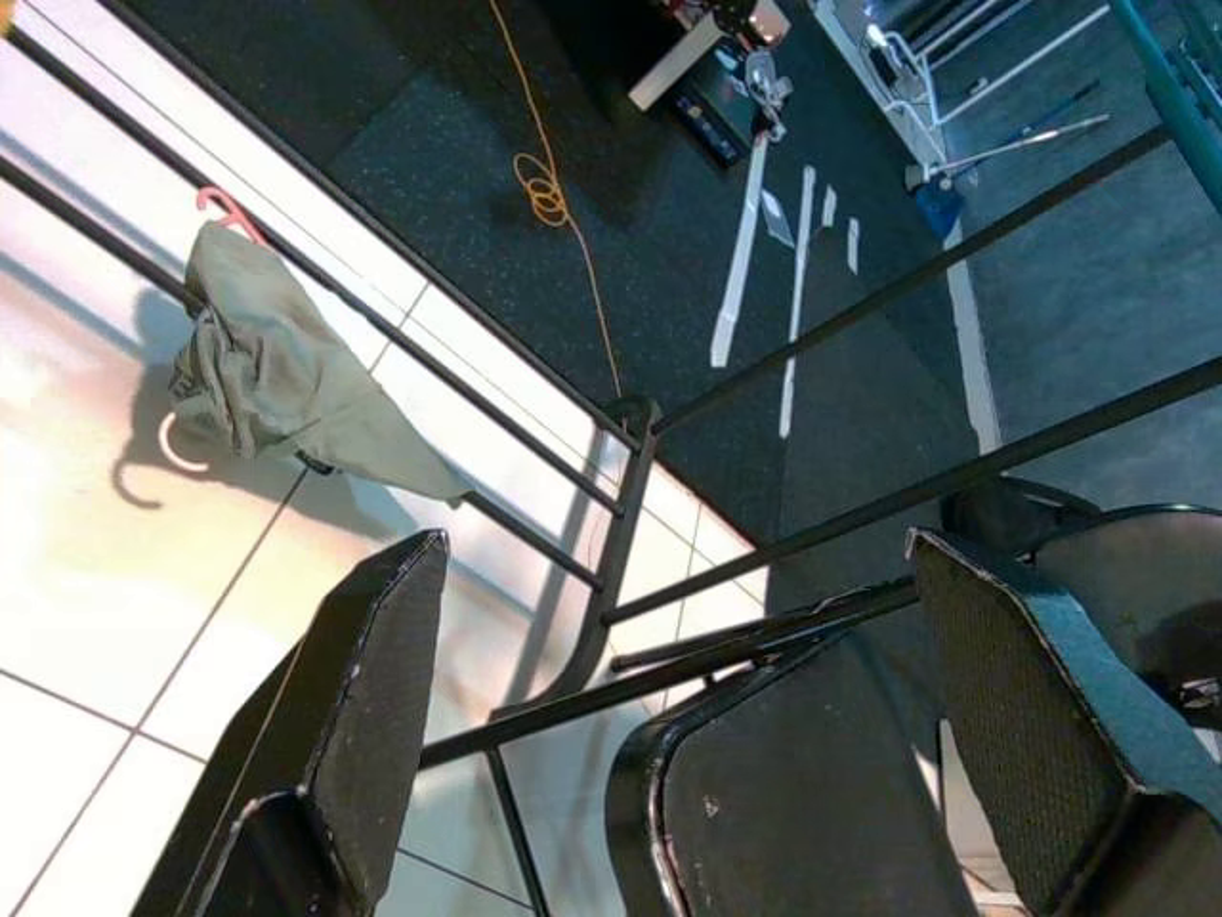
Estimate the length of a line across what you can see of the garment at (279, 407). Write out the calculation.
True size ≈ 14.0 cm
Opposite edges: (232, 448), (348, 349)
Apparent size = sqrt((348 - 232)^2 + (448 - 349)^2) = 153 px
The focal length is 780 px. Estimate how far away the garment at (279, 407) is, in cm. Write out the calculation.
Depth = focal length * true size / apparent size = 780 * 14.0 / 153 = 71.4 cm
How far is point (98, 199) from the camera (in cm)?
78.2
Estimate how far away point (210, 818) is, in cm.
6.5
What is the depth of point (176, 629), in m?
0.699
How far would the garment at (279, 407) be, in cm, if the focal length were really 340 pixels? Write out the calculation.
Depth = focal length * true size / apparent size = 340 * 14.0 / 153 = 31.1 cm
